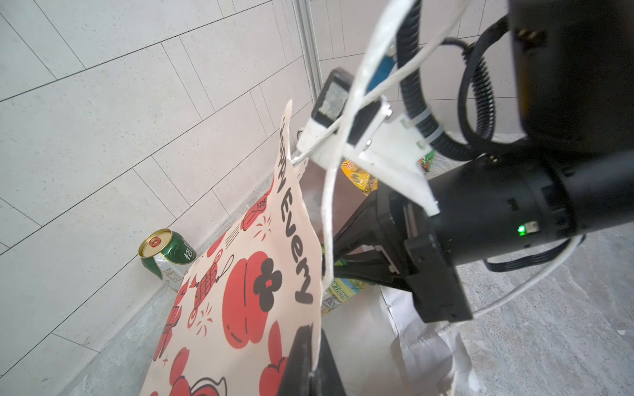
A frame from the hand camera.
Find out if the paper bag at (240, 292) is farther than 30 cm from the camera
Yes or no?
Answer:
No
From where this photo was taken, how far away is the spot at (353, 322) (centimeters)?
Answer:
30.3 cm
What's the distance to the spot at (293, 30) from the camera position (centimeters)?
Answer:
63.9 cm
Checking: how far is the spot at (293, 30) from the paper bag at (240, 292) (centimeters)?
Answer:
72.8 cm
